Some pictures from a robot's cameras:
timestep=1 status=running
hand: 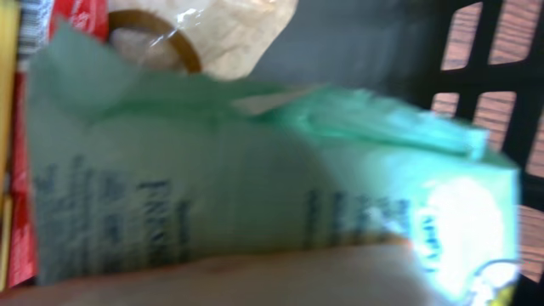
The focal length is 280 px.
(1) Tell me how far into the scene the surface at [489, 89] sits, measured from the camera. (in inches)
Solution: 4 inches
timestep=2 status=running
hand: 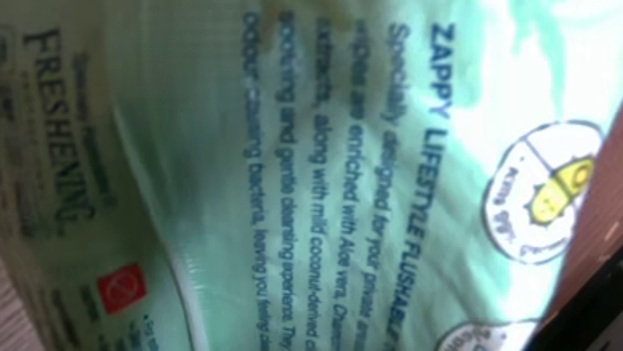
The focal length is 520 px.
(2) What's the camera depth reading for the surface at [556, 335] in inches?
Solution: 14 inches
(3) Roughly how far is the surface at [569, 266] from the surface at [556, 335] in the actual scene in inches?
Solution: 2 inches
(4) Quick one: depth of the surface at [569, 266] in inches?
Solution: 14 inches
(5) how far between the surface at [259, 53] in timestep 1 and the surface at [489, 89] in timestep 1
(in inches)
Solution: 4 inches
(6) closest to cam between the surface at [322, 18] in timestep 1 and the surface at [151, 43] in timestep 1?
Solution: The surface at [151, 43] in timestep 1
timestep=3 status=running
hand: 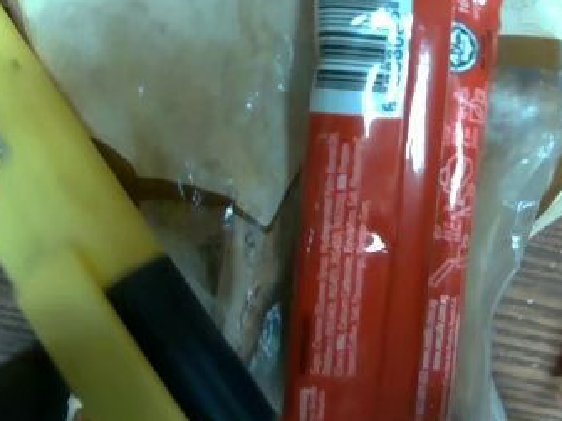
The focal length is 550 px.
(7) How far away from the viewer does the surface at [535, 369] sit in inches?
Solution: 6 inches
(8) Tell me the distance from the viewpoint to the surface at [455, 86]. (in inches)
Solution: 3 inches
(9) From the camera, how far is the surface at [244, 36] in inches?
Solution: 4 inches
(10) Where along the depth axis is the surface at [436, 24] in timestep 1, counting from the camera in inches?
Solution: 5 inches
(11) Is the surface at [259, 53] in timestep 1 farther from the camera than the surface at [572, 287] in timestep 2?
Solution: Nope
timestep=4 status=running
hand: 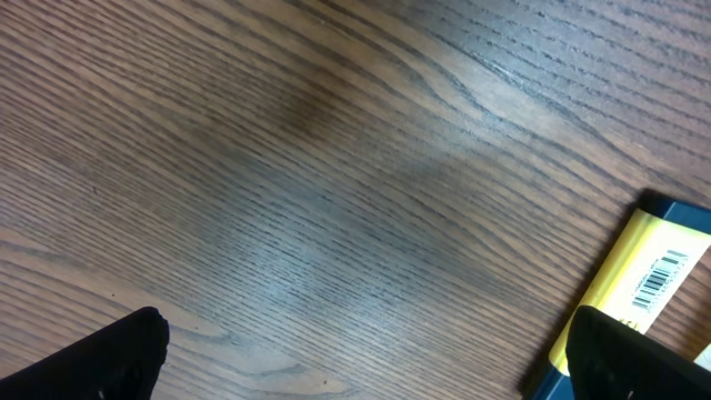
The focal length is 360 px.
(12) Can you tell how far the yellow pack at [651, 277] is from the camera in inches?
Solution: 5 inches
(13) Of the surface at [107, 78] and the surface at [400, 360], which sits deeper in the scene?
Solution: The surface at [400, 360]
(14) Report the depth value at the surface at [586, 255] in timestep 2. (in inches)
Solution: 14 inches
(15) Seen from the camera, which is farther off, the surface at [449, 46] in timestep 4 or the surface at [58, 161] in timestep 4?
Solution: The surface at [58, 161] in timestep 4
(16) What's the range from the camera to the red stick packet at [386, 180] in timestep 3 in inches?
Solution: 3 inches
